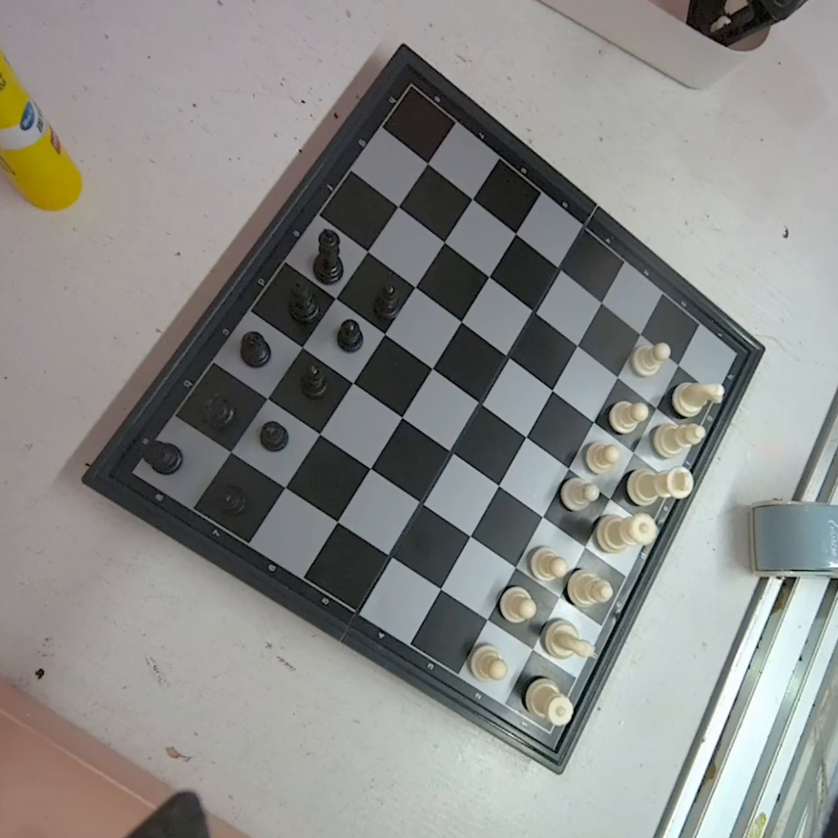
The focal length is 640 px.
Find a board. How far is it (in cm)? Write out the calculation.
Position in the image: (383, 521)
Edge pixels: (242, 263), (676, 533)
Span in pixels = √((676 - 242)² + (533 - 263)²) = 511 px
Physical span ≈ 24.8 cm
Depth = focal length × physical span / span in pixels = 640 × 24.8 / 511 = 31.1 cm
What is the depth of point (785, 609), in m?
0.386
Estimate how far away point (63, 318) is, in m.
0.288
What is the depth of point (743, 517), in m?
0.382
